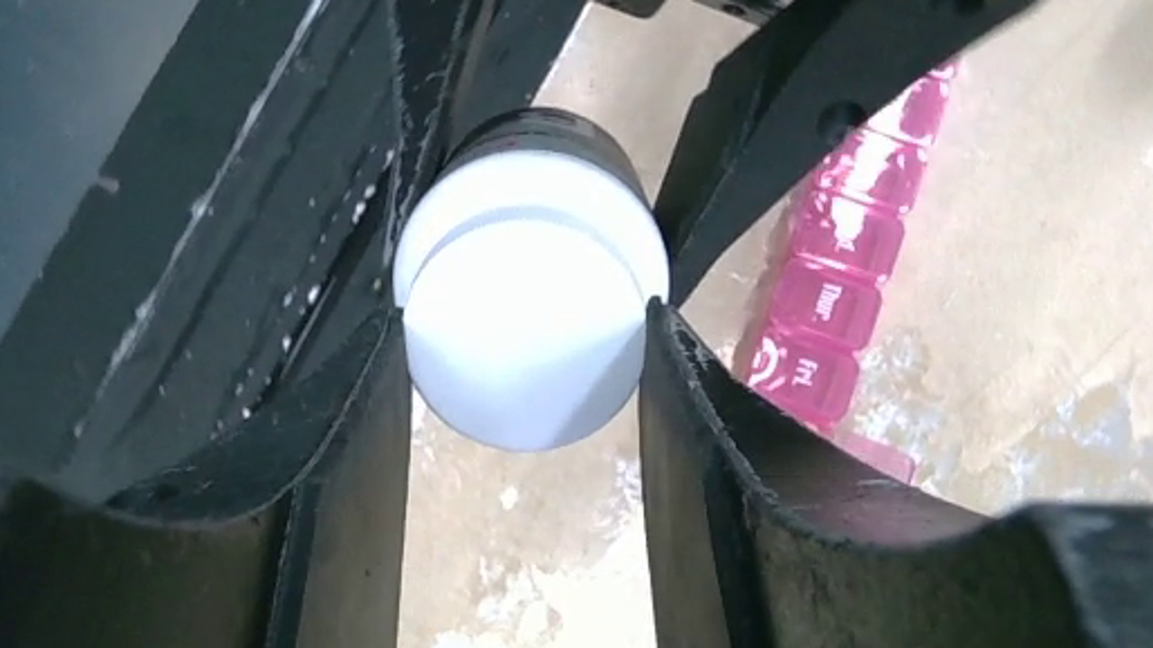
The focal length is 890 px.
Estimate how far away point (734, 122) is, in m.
0.17
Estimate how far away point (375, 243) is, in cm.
37.6
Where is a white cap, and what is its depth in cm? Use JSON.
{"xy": [530, 263], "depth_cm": 13.5}
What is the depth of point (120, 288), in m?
0.37
